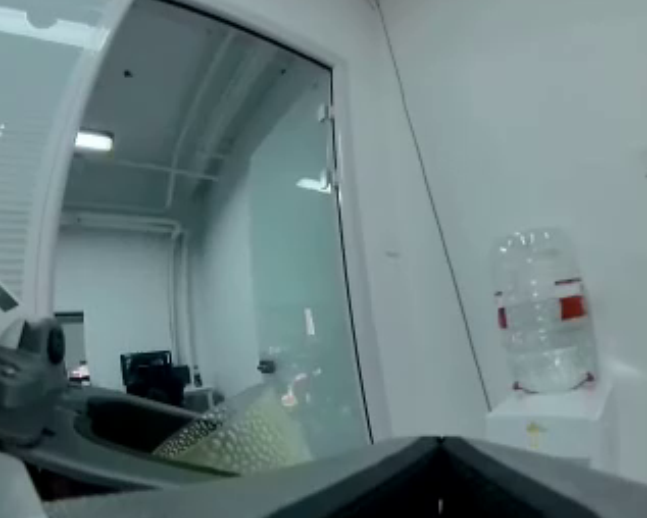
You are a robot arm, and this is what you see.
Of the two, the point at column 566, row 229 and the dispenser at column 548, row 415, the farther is the point at column 566, row 229.
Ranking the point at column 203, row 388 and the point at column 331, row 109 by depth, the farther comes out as the point at column 203, row 388.
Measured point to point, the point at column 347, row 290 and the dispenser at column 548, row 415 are 0.81 m apart.
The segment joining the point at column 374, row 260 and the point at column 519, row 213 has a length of 0.60 m.
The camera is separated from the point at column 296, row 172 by 1.59 m.
